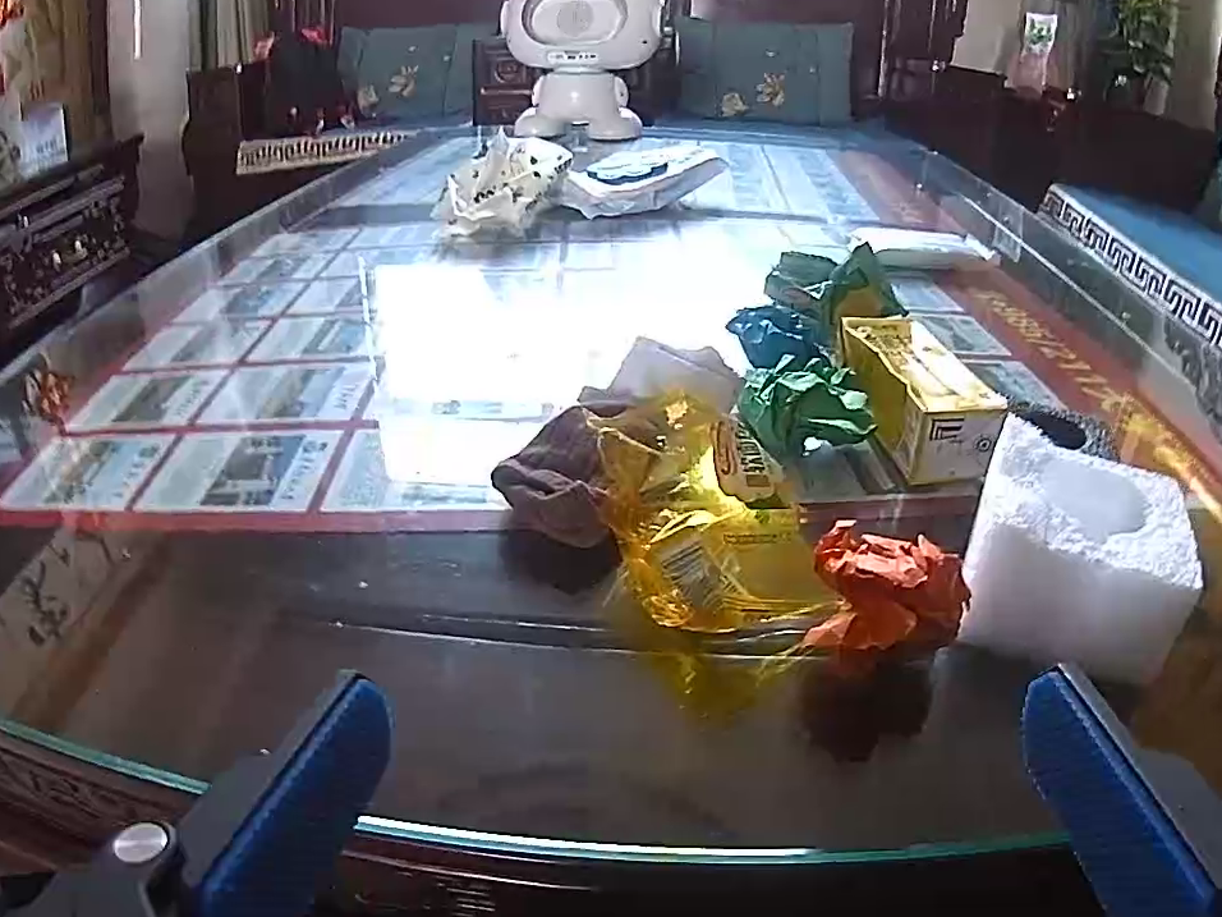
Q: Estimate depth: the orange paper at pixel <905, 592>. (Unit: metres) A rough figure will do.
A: 0.24 m
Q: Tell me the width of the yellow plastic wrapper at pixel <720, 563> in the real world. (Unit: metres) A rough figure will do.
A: 0.06 m
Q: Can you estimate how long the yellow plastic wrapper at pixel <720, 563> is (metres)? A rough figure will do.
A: 0.09 m
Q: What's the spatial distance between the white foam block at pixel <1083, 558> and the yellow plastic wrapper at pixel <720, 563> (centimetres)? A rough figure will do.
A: 12 cm
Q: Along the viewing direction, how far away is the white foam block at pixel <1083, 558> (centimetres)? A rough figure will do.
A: 24 cm
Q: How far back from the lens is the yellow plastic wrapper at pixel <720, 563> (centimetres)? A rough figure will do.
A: 26 cm
